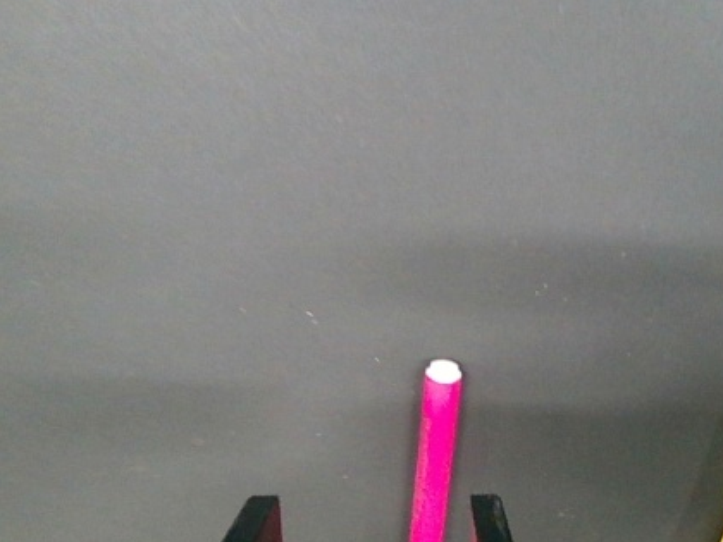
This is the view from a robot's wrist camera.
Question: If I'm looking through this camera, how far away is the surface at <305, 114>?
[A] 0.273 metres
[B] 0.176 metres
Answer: A

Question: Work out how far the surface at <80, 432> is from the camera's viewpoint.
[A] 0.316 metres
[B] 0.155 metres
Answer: A

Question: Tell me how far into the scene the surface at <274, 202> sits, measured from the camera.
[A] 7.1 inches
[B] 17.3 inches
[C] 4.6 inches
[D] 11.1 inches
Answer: D

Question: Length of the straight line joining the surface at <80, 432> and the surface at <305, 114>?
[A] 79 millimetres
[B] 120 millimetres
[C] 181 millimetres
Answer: C

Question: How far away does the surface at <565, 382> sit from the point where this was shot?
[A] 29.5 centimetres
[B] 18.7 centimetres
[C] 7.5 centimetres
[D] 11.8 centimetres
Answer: A

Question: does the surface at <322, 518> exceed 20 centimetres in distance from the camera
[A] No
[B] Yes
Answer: B

